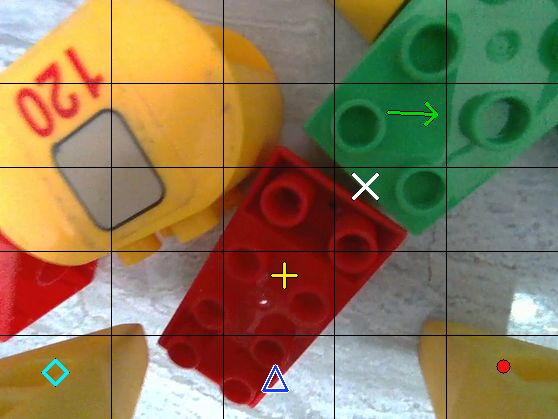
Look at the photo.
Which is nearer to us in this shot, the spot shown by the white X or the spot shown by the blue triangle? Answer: the spot shown by the white X
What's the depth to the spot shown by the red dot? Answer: roughly 0.066m
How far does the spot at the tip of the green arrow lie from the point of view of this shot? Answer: roughly 0.058m
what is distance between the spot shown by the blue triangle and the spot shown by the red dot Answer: roughly 0.050m
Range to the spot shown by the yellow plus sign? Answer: roughly 0.075m
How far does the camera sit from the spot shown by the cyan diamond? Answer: roughly 0.070m
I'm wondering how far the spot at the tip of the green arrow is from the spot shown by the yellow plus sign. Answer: roughly 0.043m
